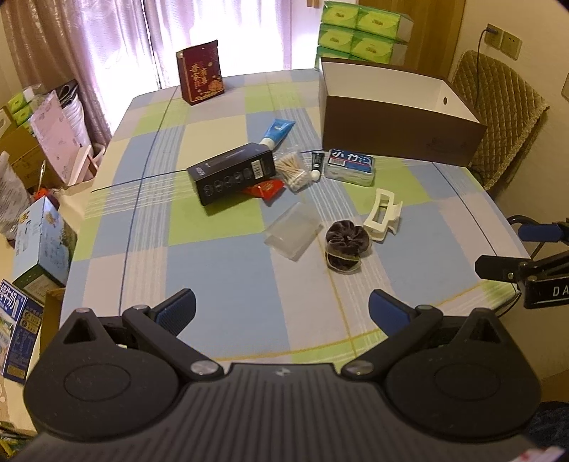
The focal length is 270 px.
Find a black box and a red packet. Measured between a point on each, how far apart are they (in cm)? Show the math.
Black box: pixel (233, 172), depth ≈ 38.4 cm
Red packet: pixel (267, 188), depth ≈ 40.9 cm
Difference in the image plane ≈ 5.3 cm
Depth difference = 40.9 − 38.4 = 2.5 cm
Straight-line distance = √(difference in the image plane² + depth difference²) = √(5.3² + 2.5²) = 5.9 cm
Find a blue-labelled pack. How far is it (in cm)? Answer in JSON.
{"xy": [350, 166], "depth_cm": 42.9}
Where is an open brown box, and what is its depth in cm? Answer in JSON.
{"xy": [395, 117], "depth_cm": 42.7}
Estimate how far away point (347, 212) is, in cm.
40.5
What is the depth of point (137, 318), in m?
0.080
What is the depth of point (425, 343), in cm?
7.5
